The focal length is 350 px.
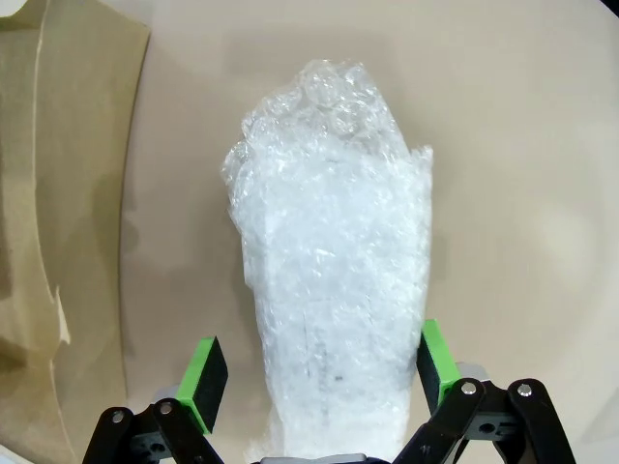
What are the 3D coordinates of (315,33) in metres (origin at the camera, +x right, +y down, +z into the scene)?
(0.001, -0.099, 0.150)

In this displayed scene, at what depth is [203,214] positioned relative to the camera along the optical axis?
17.6 cm

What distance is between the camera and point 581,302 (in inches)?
8.46

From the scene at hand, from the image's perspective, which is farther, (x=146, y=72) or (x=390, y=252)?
(x=146, y=72)

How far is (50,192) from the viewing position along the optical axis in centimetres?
9.4

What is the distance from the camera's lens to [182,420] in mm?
92

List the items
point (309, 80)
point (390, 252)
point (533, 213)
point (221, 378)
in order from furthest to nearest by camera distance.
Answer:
point (533, 213) > point (221, 378) > point (390, 252) > point (309, 80)

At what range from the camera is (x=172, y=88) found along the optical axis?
15.4cm

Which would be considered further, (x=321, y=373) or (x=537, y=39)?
(x=537, y=39)

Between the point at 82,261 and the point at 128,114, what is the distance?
74 mm

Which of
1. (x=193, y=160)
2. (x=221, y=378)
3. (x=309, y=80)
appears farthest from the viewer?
(x=193, y=160)

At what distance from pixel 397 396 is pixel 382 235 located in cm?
6.8

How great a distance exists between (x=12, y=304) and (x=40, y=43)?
207mm

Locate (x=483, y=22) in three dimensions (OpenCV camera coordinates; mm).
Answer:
(92, -117, 150)

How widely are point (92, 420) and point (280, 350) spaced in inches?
5.33

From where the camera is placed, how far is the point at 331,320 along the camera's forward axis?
0.109m

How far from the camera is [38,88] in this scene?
0.073 metres

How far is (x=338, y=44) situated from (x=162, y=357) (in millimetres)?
208

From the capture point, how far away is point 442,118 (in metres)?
0.167

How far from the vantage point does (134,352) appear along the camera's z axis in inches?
7.92

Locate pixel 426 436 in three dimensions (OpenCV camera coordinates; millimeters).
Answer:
(30, 52, 79)

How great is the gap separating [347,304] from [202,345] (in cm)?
6.5

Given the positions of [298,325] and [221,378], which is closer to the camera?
[298,325]
